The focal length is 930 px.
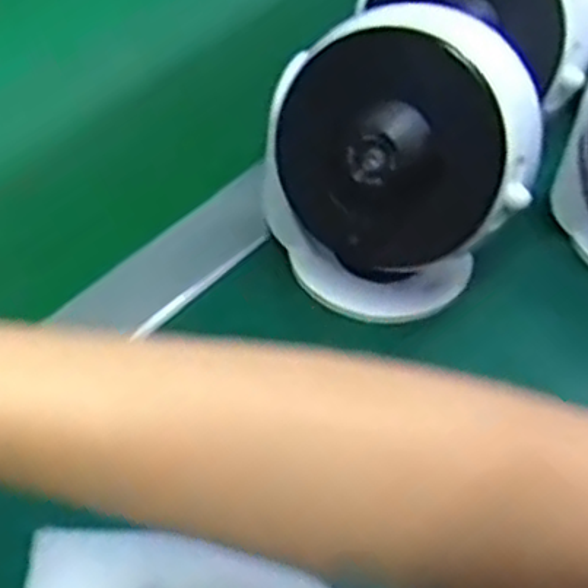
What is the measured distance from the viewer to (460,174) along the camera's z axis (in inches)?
14.53

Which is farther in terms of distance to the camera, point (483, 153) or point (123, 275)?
point (123, 275)

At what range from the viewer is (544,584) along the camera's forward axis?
225mm

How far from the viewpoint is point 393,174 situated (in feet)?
1.22

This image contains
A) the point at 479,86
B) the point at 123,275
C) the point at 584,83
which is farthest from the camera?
the point at 123,275

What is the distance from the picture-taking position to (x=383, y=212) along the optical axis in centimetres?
38.5

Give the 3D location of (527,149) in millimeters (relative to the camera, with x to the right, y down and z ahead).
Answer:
(91, -57, 379)

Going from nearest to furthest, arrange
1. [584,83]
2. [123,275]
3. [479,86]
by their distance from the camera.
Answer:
1. [479,86]
2. [584,83]
3. [123,275]

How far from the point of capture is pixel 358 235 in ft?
1.32

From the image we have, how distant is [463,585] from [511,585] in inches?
0.45

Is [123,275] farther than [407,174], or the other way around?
[123,275]

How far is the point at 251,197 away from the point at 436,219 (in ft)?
0.36

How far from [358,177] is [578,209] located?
0.14 meters

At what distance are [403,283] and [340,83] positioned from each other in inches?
3.76

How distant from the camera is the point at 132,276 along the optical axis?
0.49m

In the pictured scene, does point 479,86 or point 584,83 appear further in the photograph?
point 584,83

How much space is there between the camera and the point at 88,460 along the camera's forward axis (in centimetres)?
23.5

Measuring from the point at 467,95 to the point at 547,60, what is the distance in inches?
3.42

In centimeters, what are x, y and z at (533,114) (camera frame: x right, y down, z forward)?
(9.4, -7.1, 38.2)

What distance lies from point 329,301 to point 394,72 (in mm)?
109

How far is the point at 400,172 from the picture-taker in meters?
0.37

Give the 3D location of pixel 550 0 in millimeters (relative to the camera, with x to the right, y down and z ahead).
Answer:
(110, -127, 420)

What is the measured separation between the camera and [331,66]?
1.258 feet
